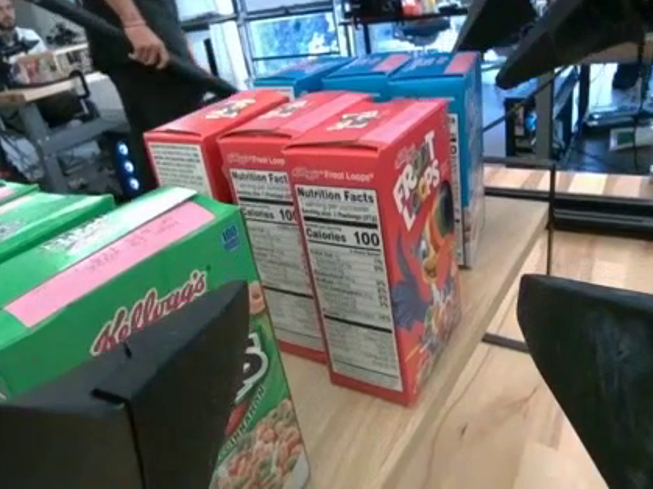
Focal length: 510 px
Query: What is the vertical displacement of the green cereal box at <58, 304> from the gripper axis in the gripper's frame? (Unit: centimetres) Just the number. Count down as positive.
Result: +0.5
Query: how far the red cereal box at <253, 145> from gripper fingers
(Unit: centimetres) Just the number.
Result: 13.2
Query: Is the green cereal box at <58, 304> leftwards compared to the claw?
Result: Yes
